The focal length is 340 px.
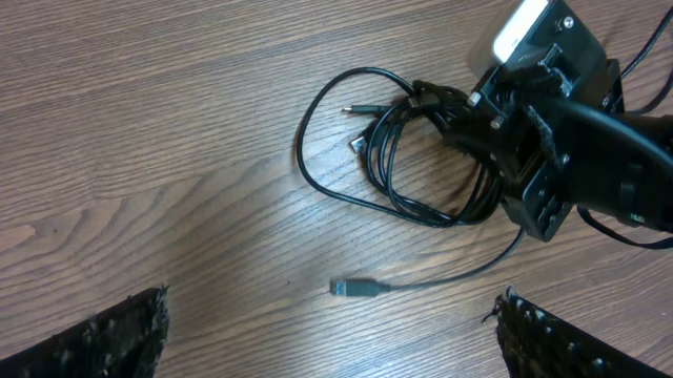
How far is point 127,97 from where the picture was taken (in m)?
0.276

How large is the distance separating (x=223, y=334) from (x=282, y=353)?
51mm

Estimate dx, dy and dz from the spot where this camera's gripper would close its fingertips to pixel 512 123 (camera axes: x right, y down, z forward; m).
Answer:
(0.103, -0.072, 0.103)

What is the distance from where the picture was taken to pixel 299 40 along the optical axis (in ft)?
0.979

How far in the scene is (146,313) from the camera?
8.6cm

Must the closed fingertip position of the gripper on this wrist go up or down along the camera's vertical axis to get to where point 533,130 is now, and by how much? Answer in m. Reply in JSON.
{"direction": "up", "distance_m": 0.068}

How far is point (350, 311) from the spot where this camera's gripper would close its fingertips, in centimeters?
21.3

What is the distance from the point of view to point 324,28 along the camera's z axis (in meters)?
0.302

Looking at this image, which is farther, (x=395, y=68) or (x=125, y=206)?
(x=395, y=68)

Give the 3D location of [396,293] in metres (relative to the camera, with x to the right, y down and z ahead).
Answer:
(0.053, 0.092, 0.303)

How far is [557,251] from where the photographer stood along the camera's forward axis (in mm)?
328

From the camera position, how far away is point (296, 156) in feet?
0.965

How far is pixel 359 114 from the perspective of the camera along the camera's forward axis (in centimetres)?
30.4

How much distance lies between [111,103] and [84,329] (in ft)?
0.860

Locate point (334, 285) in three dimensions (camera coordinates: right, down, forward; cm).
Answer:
(-0.2, 8.2, 29.4)

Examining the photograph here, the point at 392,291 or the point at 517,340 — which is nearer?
the point at 517,340

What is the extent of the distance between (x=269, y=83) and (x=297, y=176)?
0.275 feet

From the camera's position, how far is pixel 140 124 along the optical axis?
0.277m

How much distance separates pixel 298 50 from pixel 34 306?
292 millimetres

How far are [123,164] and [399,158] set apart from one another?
0.756ft

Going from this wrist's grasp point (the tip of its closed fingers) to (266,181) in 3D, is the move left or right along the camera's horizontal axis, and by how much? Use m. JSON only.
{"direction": "left", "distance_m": 0.059}

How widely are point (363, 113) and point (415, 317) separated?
0.616 feet

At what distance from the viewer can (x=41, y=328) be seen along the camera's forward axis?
0.854ft

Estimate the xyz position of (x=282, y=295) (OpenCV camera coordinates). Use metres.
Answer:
(-0.047, 0.090, 0.288)

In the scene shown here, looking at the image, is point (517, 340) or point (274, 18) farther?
point (274, 18)
